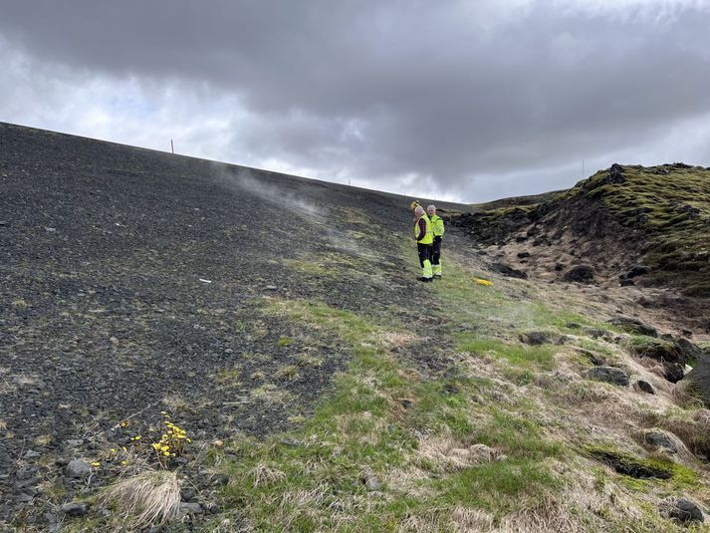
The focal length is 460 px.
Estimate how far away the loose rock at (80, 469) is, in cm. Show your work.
Endpoints: (66, 468), (91, 468)
Actual span: about 30.6 cm
Span in the image = 91 - 66 = 25 px
Depth = focal length * actual span / span in the image = 460 * 30.6 / 25 = 563.0 cm
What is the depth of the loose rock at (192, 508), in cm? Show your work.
Endpoints: (180, 507), (202, 508)
Actual span: about 24.7 cm
Span in the image = sqrt((202 - 180)^2 + (508 - 507)^2) = 22 px
Depth = focal length * actual span / span in the image = 460 * 24.7 / 22 = 516.5 cm
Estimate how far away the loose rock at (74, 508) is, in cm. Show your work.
Endpoints: (60, 509), (88, 507)
Actual span: about 29.3 cm
Span in the image = sqrt((88 - 60)^2 + (509 - 507)^2) = 28 px
Depth = focal length * actual span / span in the image = 460 * 29.3 / 28 = 481.4 cm
